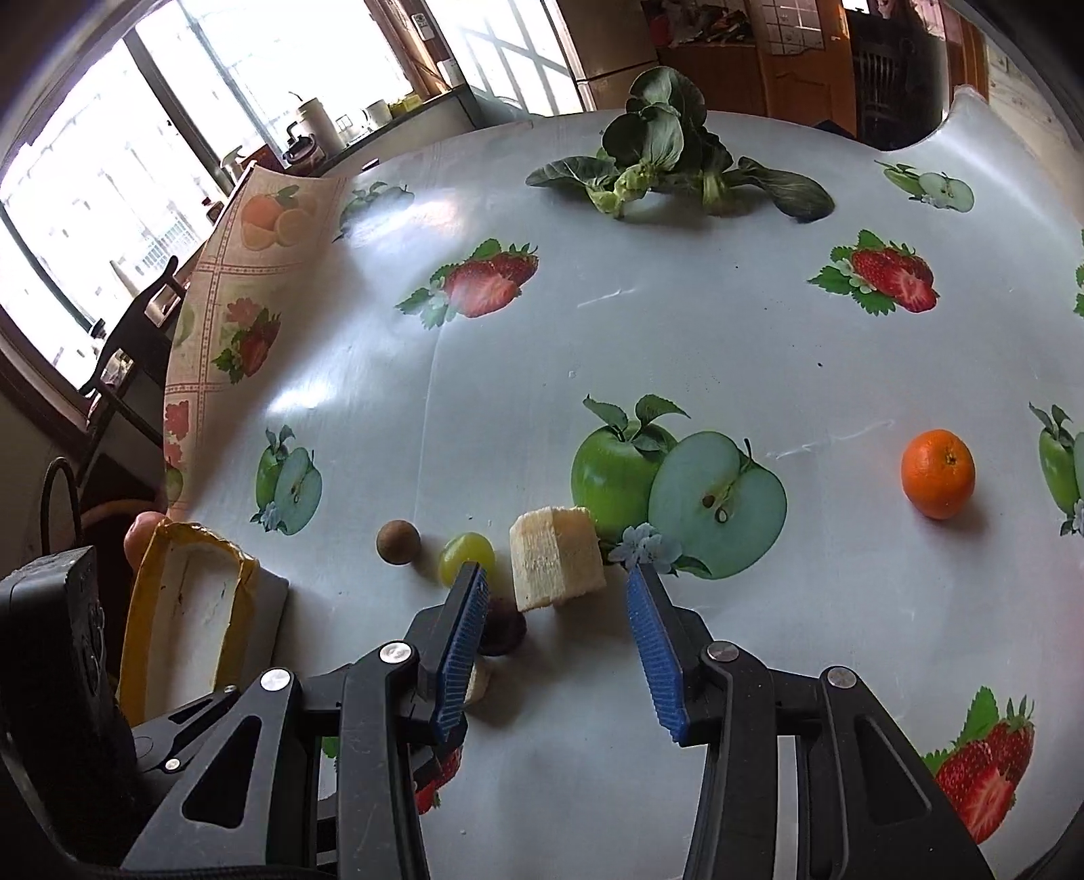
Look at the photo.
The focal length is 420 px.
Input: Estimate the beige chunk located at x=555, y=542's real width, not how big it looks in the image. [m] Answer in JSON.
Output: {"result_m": 0.032}
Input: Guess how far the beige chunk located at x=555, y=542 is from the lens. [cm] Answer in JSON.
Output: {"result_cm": 14.3}
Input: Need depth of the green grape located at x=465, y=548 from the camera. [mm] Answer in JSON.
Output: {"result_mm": 166}
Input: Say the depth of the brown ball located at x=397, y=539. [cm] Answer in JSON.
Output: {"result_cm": 18.1}
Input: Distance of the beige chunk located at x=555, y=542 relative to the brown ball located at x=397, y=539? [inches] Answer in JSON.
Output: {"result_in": 3.2}
